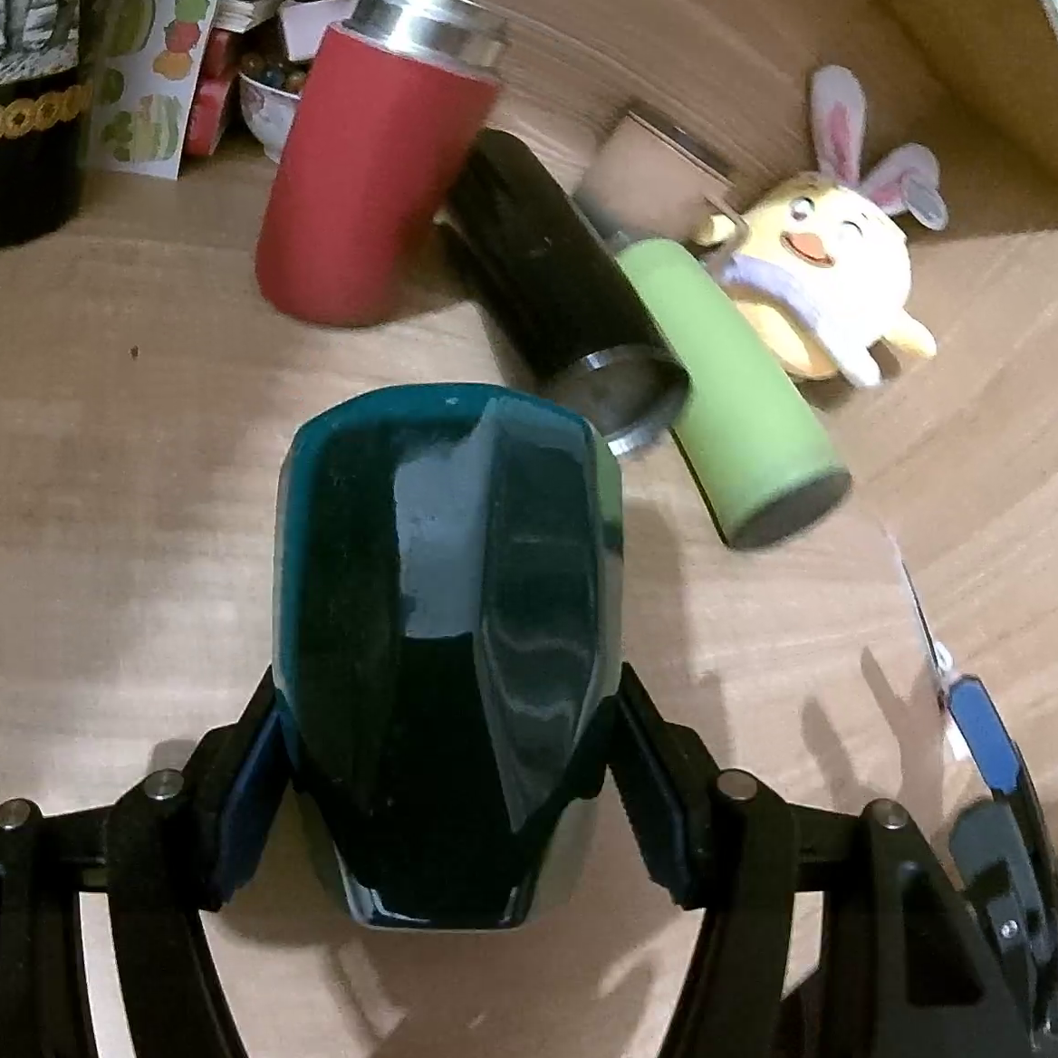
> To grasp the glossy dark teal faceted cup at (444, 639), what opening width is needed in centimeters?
6.0 cm
